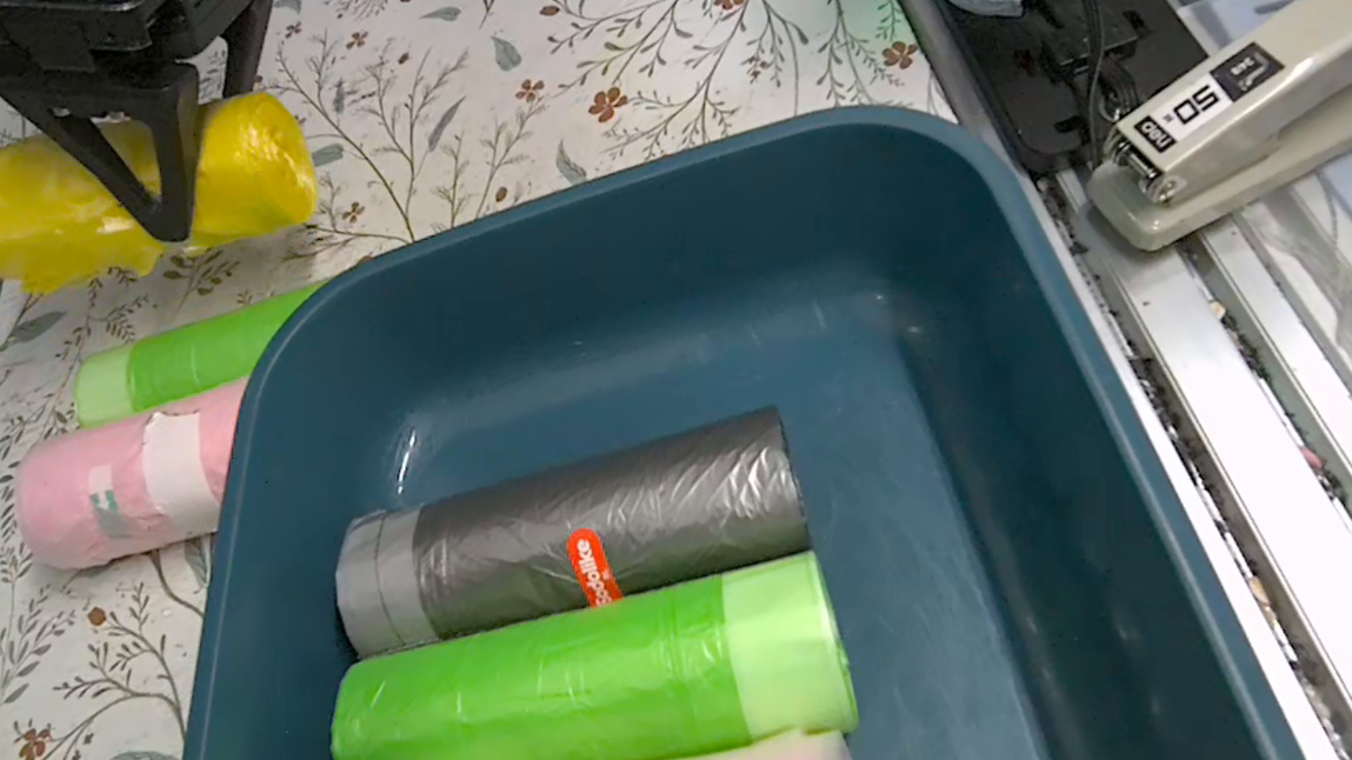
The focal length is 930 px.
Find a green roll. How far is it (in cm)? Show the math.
Location: (698, 666)
Edge pixels: (331, 731), (839, 640)
Size in pixels = √((839 − 331)² + (731 − 640)²) = 516 px
True size ≈ 14.5 cm
Distance from the camera = focal length × true size / size in pixels = 930 × 14.5 / 516 = 26.1 cm
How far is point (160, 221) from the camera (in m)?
0.360
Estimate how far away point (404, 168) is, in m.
0.456
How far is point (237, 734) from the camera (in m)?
0.257
